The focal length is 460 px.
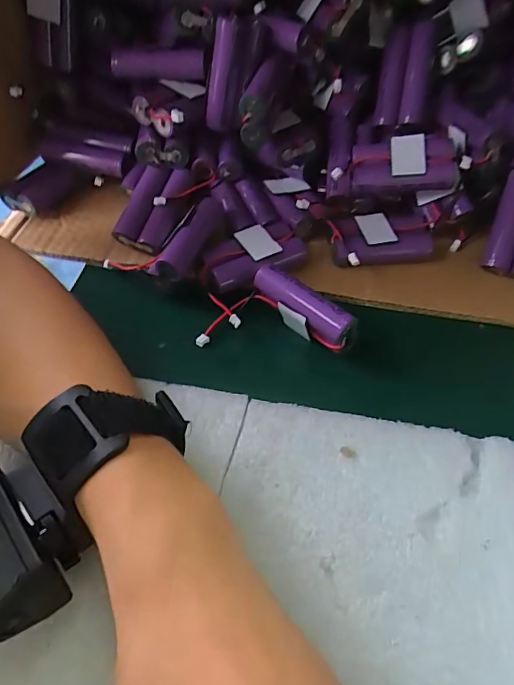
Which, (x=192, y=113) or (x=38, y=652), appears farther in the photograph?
(x=192, y=113)

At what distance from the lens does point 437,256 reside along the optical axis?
1.058 ft

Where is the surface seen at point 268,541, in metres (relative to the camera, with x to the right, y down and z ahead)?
(0.005, 0.089, 0.206)

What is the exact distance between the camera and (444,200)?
1.047ft

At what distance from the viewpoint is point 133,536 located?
0.147m

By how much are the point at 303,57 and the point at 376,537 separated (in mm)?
298

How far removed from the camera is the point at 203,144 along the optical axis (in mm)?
321

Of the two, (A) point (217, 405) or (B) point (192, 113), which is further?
(B) point (192, 113)

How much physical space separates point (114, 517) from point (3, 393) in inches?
3.44

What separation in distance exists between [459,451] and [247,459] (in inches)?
4.22

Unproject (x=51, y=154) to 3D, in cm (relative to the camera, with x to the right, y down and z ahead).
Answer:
(-15.5, -14.2, 34.7)

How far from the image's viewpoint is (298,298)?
266 millimetres

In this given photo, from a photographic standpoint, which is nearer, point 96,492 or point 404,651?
point 96,492

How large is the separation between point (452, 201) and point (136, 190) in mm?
225

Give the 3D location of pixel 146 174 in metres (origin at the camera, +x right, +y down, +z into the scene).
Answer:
(-0.078, -0.119, 0.326)

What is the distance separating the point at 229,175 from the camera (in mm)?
334

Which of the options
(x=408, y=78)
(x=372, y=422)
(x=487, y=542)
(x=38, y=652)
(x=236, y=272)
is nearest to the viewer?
(x=38, y=652)

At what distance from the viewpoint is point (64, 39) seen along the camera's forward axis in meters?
0.335

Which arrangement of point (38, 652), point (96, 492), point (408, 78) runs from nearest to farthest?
1. point (96, 492)
2. point (38, 652)
3. point (408, 78)

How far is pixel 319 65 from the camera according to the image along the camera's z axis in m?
0.327

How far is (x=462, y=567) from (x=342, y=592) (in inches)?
2.08

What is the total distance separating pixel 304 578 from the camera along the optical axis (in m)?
0.196

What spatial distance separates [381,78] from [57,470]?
0.328 meters
